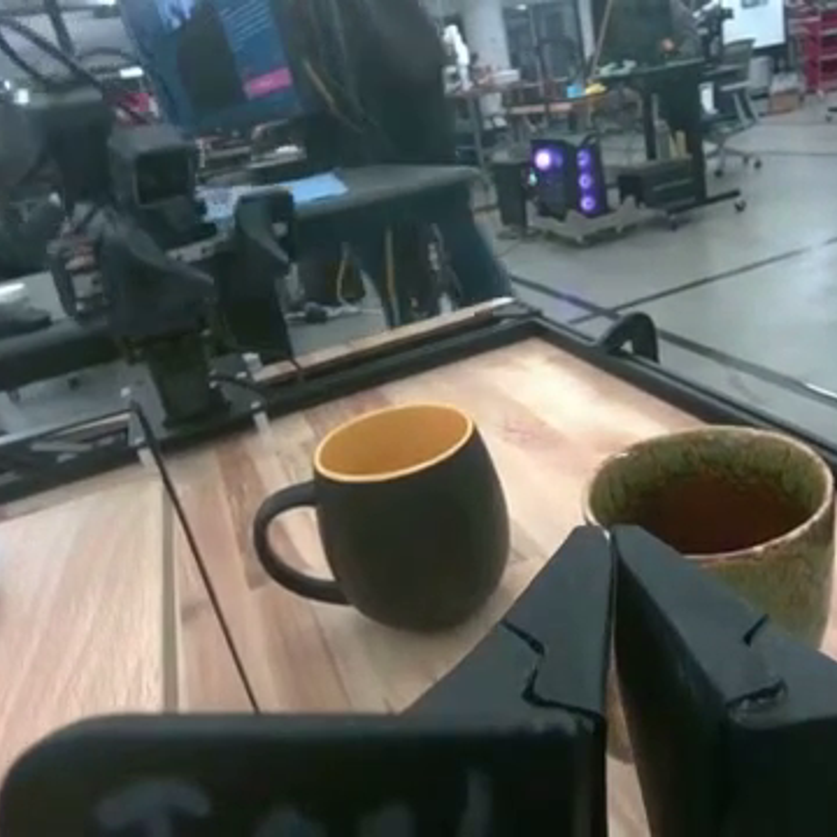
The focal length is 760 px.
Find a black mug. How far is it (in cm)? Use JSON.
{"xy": [403, 491], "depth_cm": 37.1}
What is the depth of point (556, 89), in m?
5.584
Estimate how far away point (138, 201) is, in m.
0.541
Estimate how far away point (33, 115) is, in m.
0.527
